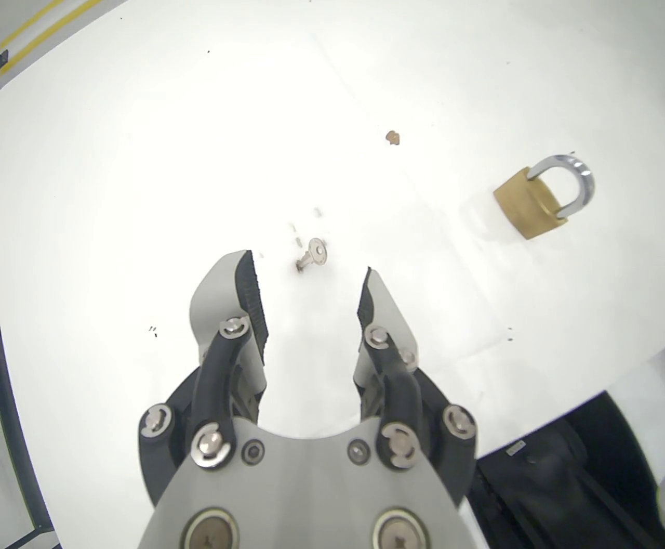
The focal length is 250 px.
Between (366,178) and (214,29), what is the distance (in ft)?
0.765

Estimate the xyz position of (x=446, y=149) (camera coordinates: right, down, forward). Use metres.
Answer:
(0.106, -0.103, 0.195)

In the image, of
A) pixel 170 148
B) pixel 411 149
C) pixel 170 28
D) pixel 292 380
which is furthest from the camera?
pixel 170 28

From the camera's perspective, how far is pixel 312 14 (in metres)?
0.229

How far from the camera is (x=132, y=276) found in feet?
0.668

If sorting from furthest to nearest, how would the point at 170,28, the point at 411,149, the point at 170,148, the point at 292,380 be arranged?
1. the point at 170,28
2. the point at 170,148
3. the point at 411,149
4. the point at 292,380

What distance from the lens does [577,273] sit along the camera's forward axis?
0.171 meters

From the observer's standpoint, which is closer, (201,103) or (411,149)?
(411,149)

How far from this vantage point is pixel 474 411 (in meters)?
0.164

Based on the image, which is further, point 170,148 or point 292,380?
point 170,148

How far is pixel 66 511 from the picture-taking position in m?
0.175

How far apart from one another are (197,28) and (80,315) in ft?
1.015

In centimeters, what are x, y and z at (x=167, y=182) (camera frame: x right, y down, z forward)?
(-13.1, -8.3, 21.5)

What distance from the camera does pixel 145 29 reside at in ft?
0.829

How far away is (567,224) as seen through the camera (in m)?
0.177

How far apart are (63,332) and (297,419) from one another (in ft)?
0.707

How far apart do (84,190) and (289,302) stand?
22.9cm

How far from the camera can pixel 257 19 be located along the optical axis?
236 millimetres

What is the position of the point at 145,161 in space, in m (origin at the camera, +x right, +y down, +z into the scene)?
(-0.156, -0.106, 0.221)

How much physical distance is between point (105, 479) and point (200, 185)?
9.81 inches

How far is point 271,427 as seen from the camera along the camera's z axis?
0.173 meters

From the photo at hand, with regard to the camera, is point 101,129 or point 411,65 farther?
point 101,129
